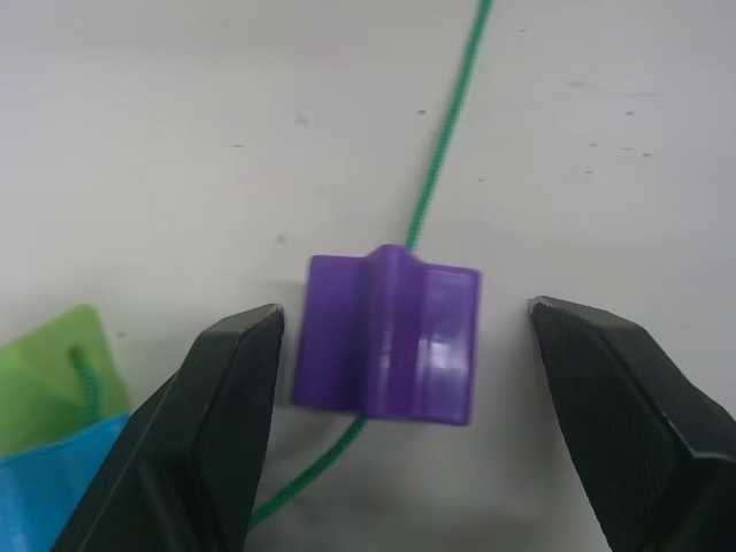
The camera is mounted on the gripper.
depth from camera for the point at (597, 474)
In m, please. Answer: Roughly 0.072 m from the viewpoint.
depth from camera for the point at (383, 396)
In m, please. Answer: Roughly 0.075 m from the viewpoint.
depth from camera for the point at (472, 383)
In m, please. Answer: Roughly 0.082 m from the viewpoint.
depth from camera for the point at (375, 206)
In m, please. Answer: Roughly 0.110 m from the viewpoint.
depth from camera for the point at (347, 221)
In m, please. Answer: Roughly 0.110 m from the viewpoint.
